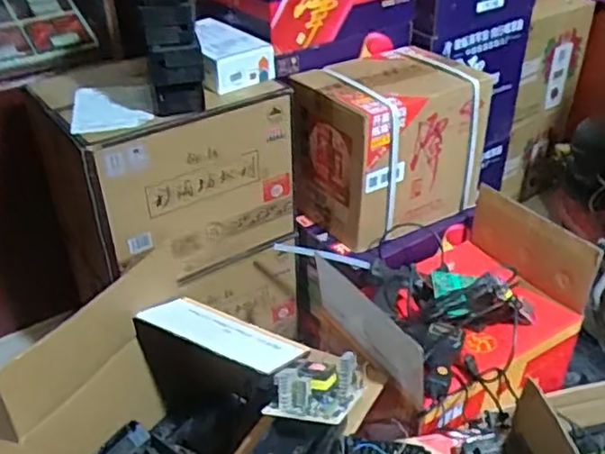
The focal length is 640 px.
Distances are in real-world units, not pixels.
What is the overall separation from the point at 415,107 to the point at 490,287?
0.329 metres

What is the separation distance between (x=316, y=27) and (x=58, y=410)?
2.535ft

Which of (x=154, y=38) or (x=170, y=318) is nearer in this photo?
(x=154, y=38)

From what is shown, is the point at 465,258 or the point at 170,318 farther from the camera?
the point at 465,258

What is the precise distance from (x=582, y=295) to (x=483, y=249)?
0.201m

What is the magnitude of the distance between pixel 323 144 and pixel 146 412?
1.911 ft

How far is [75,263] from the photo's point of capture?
1403mm

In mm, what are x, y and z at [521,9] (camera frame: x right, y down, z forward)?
(484, -480, 1404)

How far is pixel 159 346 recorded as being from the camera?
1.045m

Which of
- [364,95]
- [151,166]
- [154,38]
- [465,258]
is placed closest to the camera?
[154,38]

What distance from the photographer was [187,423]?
117.6 centimetres

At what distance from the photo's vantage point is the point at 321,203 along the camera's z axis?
1229 mm

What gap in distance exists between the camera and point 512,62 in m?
1.480

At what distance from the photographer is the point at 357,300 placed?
1052 millimetres

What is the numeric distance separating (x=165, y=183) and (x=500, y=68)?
2.806 feet

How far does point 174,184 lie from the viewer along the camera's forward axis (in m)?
1.041

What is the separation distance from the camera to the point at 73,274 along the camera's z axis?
141.7 cm

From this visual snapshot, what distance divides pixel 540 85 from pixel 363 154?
2.727ft

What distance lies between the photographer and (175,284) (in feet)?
3.732

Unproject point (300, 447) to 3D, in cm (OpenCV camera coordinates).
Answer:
(-0.3, 30.0, 86.6)

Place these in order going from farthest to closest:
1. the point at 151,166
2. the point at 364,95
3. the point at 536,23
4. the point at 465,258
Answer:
the point at 536,23
the point at 465,258
the point at 364,95
the point at 151,166

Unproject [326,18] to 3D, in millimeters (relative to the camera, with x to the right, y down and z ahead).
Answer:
(43, -374, 1140)

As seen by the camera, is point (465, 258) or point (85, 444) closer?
point (85, 444)
